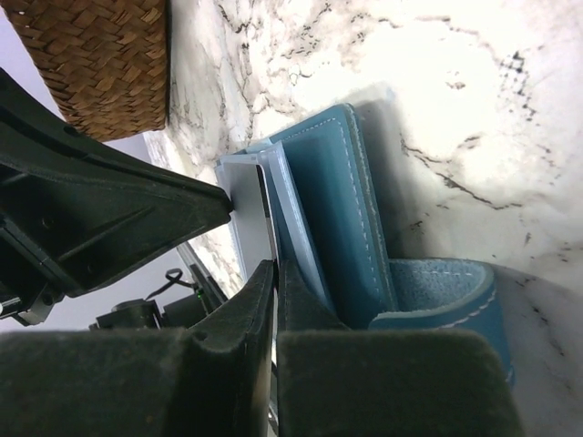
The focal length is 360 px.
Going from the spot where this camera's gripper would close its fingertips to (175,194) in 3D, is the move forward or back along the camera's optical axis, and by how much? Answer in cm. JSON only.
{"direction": "forward", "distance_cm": 1.9}

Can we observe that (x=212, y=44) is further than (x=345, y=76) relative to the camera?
Yes

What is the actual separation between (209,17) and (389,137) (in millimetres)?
123

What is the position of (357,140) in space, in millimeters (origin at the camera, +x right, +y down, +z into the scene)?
(15, -19, 86)

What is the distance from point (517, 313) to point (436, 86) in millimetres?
47

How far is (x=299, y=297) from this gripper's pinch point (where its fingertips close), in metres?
0.050

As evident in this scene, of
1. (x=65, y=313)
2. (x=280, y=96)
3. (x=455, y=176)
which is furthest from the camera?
(x=65, y=313)

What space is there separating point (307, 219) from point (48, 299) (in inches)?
5.23

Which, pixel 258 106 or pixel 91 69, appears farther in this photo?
pixel 91 69

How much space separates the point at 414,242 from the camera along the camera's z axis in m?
0.090

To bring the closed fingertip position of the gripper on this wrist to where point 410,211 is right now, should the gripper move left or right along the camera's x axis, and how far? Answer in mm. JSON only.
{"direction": "right", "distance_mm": 35}

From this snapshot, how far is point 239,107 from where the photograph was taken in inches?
6.56

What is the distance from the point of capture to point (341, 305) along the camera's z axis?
0.370 ft

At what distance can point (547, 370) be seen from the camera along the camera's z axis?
0.224ft

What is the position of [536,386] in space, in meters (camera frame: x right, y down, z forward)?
(0.049, 0.034, 0.072)

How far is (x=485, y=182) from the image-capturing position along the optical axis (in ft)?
0.219

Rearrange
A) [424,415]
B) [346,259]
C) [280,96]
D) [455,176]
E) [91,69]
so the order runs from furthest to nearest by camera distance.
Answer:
[91,69], [280,96], [346,259], [455,176], [424,415]

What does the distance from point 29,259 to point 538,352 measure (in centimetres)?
18.9

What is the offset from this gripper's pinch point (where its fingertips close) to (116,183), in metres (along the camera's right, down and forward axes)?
(-0.072, -0.036, 0.008)

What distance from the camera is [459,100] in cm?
6.6

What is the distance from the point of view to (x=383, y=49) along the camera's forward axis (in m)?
0.078

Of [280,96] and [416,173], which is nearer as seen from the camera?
[416,173]

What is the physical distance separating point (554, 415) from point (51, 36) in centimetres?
26.4

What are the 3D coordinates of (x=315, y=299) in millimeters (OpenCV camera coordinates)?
(6, 22, 98)

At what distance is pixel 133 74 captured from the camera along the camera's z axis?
0.252m

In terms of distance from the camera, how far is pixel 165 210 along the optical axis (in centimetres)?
17.1

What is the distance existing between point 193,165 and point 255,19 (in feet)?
0.654
